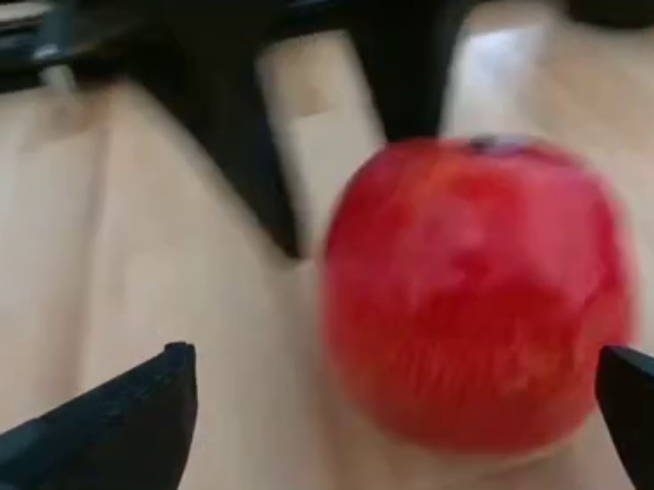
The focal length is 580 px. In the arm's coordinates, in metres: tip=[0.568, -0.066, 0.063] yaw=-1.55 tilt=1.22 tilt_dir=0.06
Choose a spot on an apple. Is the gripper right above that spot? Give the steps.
Apple: at (473, 291)
Spot straight below the gripper: (411, 426)
Gap right in the picture ~ 0.013 m
Gap up in the picture ~ 0.015 m
Picture right, in the arm's axes = (cos(yaw), sin(yaw)) = (cos(-1.55), sin(-1.55)) = (0.021, -1.000)
Picture up, in the arm's axes = (-sin(yaw), cos(yaw)) = (1.000, 0.021)
Move = gap right * picture right + gap up * picture up = 0.013 * (0.021, -1.000) + 0.015 * (1.000, 0.021) = (0.015, -0.013) m
Target = tip + move = (0.568, -0.066) + (0.015, -0.013) = (0.583, -0.079) m
Distance to move = sqrt(0.015**2 + (-0.013)**2) = 0.01985 m
Lined up (within 0.02 m)? 0.01985 < 0.02, so yes
